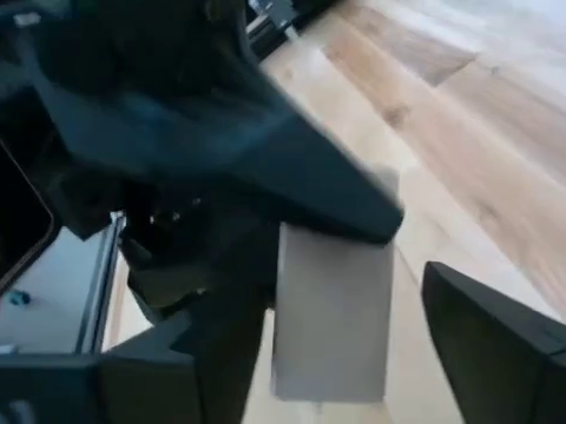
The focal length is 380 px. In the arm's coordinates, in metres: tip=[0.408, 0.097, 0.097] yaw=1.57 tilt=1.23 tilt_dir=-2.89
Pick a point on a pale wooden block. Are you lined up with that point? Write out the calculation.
Pale wooden block: pixel (335, 270)
Going straight down, the gripper lands at: (348, 278)
Gap right in the picture ≈ 0.005 m (measured in the arm's xy plane; from this camera angle, the point appears left of the landing spot)
Gap up in the picture ≈ -0.010 m (measured in the arm's xy plane; from this camera angle, the point appears above the landing spot)
Picture right, in the arm's axes = (cos(yaw), sin(yaw)) = (cos(1.57), sin(1.57)) = (0.001, 1.000)
Picture up, in the arm's axes = (-sin(yaw), cos(yaw)) = (-1.000, 0.001)
Move = gap right * picture right + gap up * picture up = 0.005 * (0.001, 1.000) + (-0.010) * (-1.000, 0.001) = (0.010, 0.005) m
New position = tip + move = (0.408, 0.097) + (0.010, 0.005) = (0.418, 0.102) m
Length of the move = sqrt(0.010^2 + 0.005^2) = 0.011 m
Lined up (within 0.02 m)? 0.011 < 0.02, so yes
